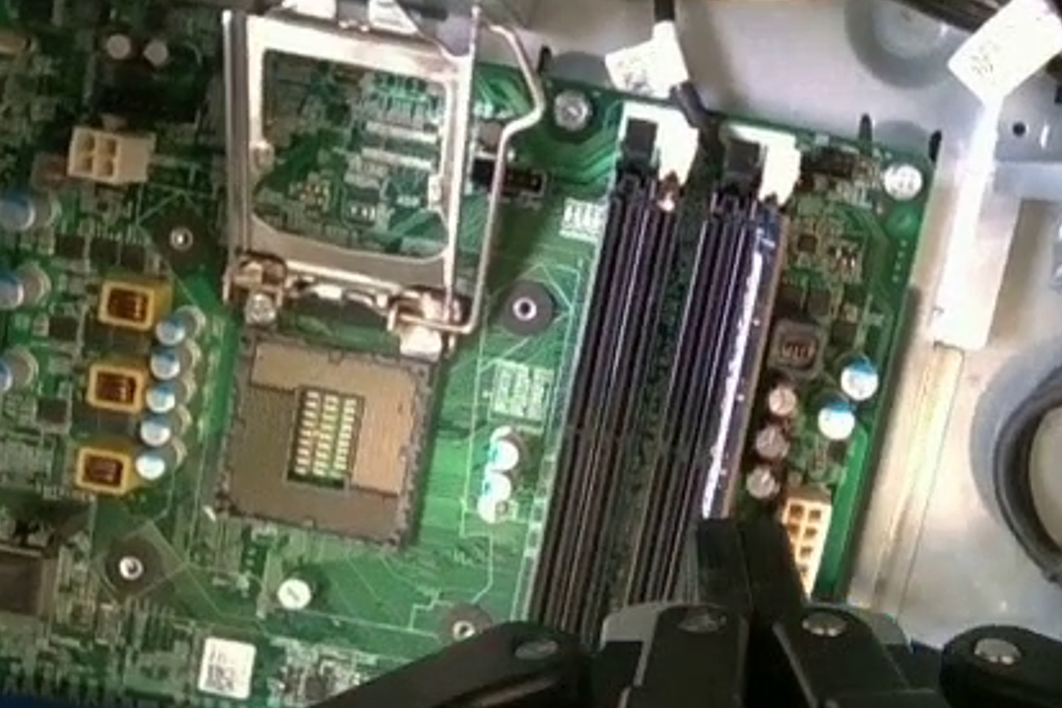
Operator: Give me the direct distance from the empty processor socket located at (x=321, y=434) to the motherboard located at (x=516, y=319). (in inches) Leave out the unit.
Robot: 2.0
Operator: What's the empty processor socket's width, in inches? Leave out the unit.
Robot: 1.7
Operator: What's the depth of the empty processor socket in this frame, in inches? Leave out the unit.
Robot: 8.7
Operator: From this vantage point, how far off is the ram, in inches? Leave out the unit.
Robot: 8.4
Operator: At what distance from the camera does the motherboard appear, in inches? Leave out the unit.
Robot: 8.6
